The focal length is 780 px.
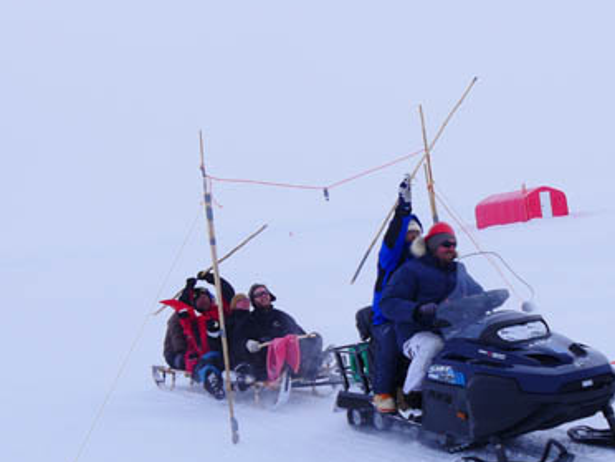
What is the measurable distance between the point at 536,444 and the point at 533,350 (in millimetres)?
944

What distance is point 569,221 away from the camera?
89.9 ft

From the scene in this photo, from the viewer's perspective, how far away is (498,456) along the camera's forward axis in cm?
507

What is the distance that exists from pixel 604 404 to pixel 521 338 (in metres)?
0.71

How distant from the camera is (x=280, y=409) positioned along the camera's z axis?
331 inches

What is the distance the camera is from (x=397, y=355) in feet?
21.1

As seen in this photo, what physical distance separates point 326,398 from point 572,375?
13.9 ft

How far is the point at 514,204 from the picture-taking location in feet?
97.9

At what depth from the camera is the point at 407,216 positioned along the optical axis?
695 cm

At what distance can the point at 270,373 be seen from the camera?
857cm

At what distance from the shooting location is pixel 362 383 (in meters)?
7.26

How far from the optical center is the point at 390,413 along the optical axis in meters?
6.44

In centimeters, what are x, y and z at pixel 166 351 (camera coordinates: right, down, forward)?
(-181, 155, 1026)

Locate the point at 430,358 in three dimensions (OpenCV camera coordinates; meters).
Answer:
(0.94, 0.98, 5.91)

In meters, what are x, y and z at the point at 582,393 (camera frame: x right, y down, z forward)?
(1.81, 1.07, 4.98)

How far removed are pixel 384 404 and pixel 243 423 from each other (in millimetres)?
2038
